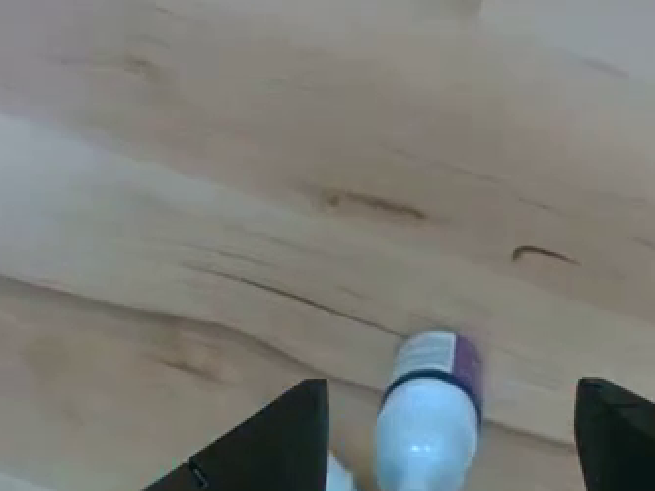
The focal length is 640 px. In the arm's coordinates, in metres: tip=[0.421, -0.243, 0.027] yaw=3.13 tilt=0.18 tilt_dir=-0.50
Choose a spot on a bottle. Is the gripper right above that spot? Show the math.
Bottle: pixel (433, 403)
Going straight down, the gripper lands at: (466, 412)
Error right in the picture ≈ -0.006 m
Error up in the picture ≈ 0.003 m
Picture right, in the arm's axes = (cos(yaw), sin(yaw)) = (cos(3.13), sin(3.13)) = (-1.000, 0.012)
Picture up, in the arm's axes = (-sin(yaw), cos(yaw)) = (-0.012, -1.000)
Move = error right · picture right + error up · picture up = -0.006 · (-1.000, 0.012) + 0.003 · (-0.012, -1.000) = (0.006, -0.003) m
New position = tip + move = (0.421, -0.243) + (0.006, -0.003) = (0.427, -0.246) m
Distance to move = √(0.006² + (-0.003)²) = 0.007 m
Lined up (within 0.02 m)? 0.007 < 0.02, so yes
